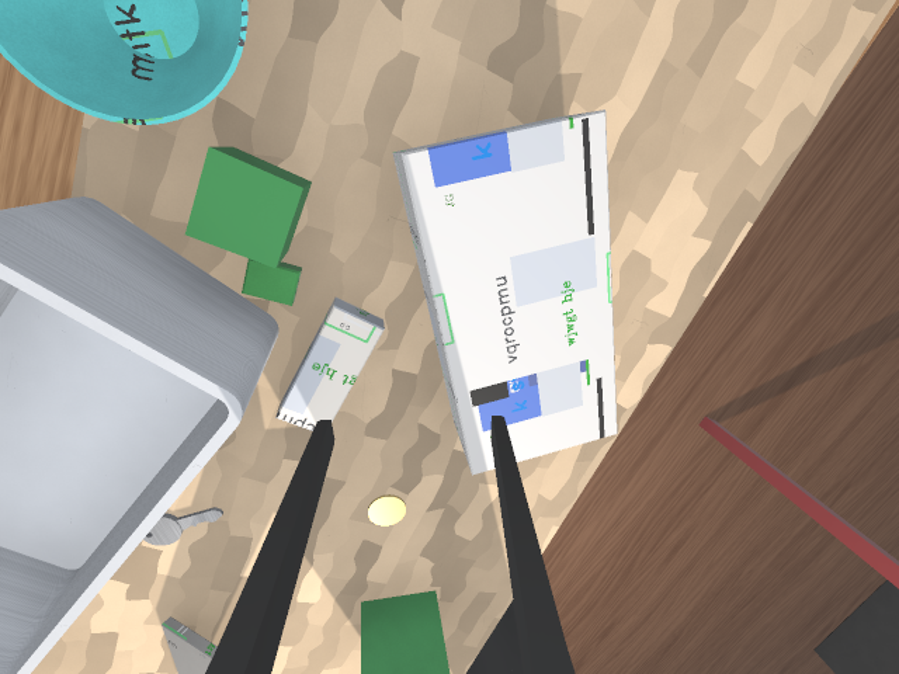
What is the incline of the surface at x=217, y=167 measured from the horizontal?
0°
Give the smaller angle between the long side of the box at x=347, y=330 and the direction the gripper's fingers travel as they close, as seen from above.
58°
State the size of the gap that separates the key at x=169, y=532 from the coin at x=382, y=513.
3 inches
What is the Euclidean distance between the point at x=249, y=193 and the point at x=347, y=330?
3 inches
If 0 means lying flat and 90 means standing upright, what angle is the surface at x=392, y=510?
0°
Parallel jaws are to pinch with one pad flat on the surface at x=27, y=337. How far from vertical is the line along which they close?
0°
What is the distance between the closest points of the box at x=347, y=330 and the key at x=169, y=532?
3 inches
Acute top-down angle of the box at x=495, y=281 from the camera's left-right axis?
79°
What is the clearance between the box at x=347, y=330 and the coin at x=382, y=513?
3 inches
